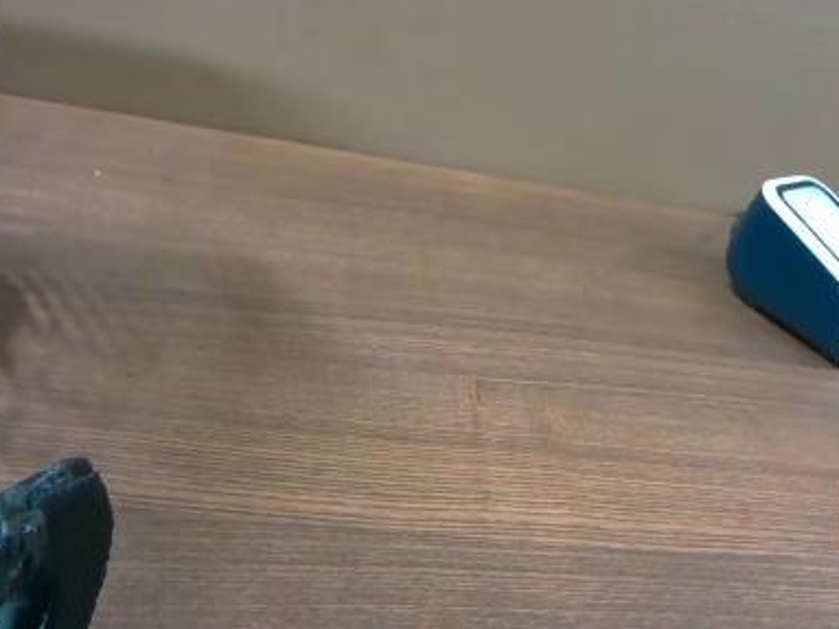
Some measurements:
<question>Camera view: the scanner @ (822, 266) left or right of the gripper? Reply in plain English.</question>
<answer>Confirmed: right.</answer>
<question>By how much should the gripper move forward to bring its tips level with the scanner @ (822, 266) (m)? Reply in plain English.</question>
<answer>Estimated 0.349 meters.</answer>
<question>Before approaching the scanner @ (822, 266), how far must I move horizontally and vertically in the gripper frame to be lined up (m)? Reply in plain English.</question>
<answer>It's 0.230 meters to the right and 0.149 meters down.</answer>
